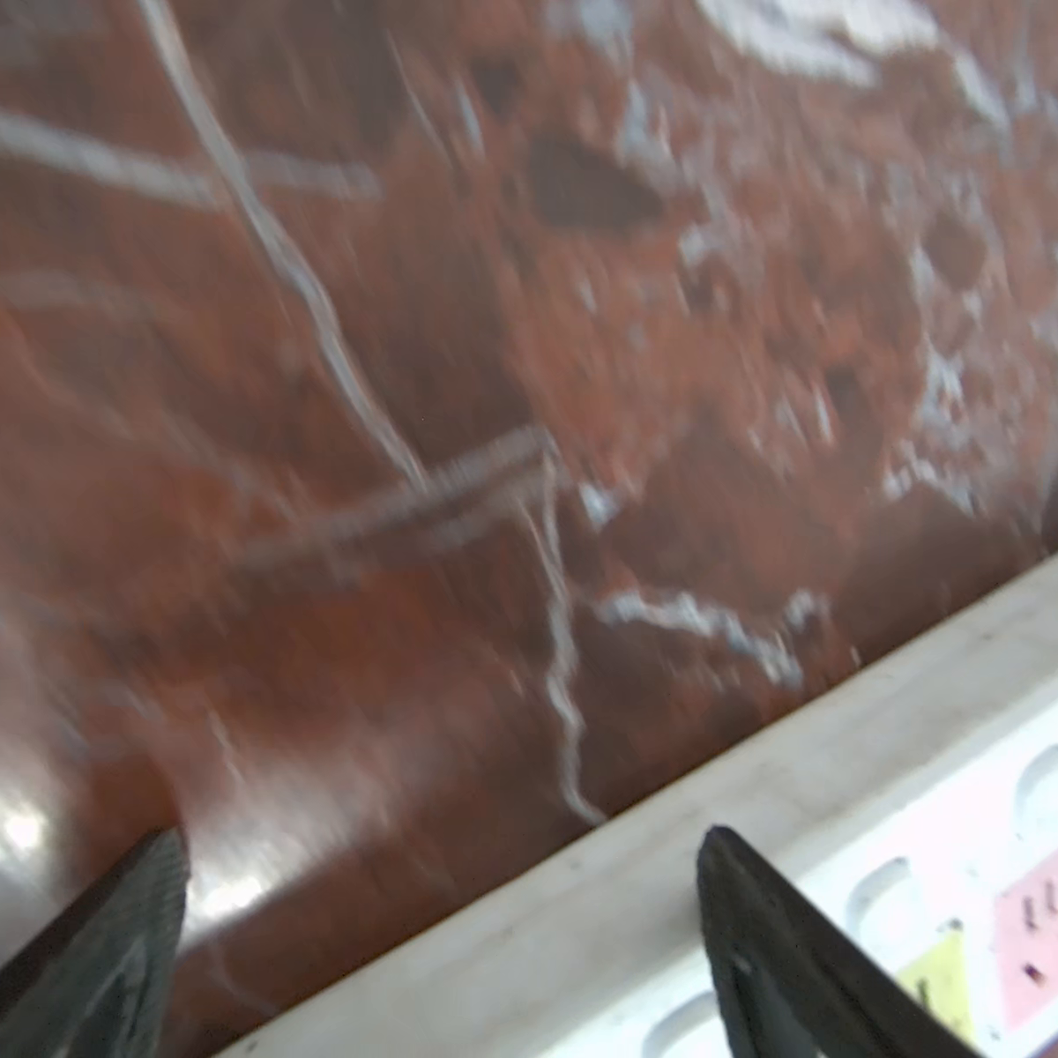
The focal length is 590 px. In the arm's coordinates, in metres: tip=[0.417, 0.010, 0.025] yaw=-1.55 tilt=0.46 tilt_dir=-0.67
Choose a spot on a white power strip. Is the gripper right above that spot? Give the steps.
White power strip: pixel (1028, 795)
Going straight down, the gripper lands at: (409, 813)
Offset right in the picture ≈ 0.114 m
Offset up in the picture ≈ 0.000 m
Picture right, in the arm's axes = (cos(yaw), sin(yaw)) = (cos(-1.55), sin(-1.55)) = (0.021, -1.000)
Picture up, in the arm's axes = (-sin(yaw), cos(yaw)) = (1.000, 0.021)
Move = offset right · picture right + offset up · picture up = 0.114 · (0.021, -1.000) + 0.000 · (1.000, 0.021) = (0.002, -0.114) m
Goal = tip + move = (0.417, 0.010) + (0.002, -0.114) = (0.419, -0.104) m
Length of the move = √(0.002² + (-0.114)²) = 0.114 m
Lined up (within 0.02 m)? 0.114 ≥ 0.02, so no
